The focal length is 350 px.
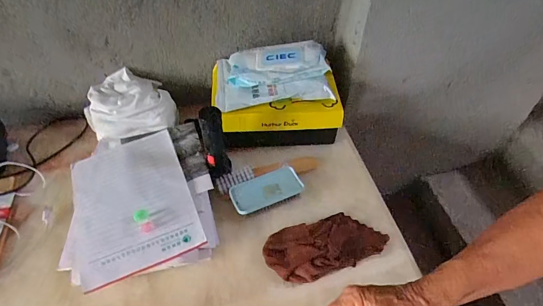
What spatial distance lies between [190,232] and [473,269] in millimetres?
392

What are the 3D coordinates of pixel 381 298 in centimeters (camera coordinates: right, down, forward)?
(11.0, 14.5, 34.5)

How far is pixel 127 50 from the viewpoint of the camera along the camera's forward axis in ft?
2.325

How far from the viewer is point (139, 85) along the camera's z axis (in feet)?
2.410

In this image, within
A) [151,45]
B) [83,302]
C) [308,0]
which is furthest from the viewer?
[151,45]

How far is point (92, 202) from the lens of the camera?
58.8cm

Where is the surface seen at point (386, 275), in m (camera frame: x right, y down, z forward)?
(0.183, 0.194, 0.550)

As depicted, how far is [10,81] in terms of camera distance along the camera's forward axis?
27.62 inches

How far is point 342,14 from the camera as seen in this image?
2.378 feet

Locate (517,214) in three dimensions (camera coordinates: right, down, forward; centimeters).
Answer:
(24.7, 6.1, 34.7)

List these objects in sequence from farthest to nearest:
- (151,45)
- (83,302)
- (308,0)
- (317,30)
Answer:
1. (317,30)
2. (151,45)
3. (308,0)
4. (83,302)

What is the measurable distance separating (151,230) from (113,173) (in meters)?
0.148

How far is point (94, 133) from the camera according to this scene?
73.9 centimetres

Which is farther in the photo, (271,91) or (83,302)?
(271,91)

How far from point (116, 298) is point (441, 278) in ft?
1.484

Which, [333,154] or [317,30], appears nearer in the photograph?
[333,154]

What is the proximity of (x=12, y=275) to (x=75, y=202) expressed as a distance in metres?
0.137

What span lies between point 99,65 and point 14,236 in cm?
36.3

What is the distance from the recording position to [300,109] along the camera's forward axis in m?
0.667

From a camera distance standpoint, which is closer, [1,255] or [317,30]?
[1,255]

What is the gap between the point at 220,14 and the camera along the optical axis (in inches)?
27.25

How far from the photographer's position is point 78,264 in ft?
1.712

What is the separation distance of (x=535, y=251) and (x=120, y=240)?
21.13 inches
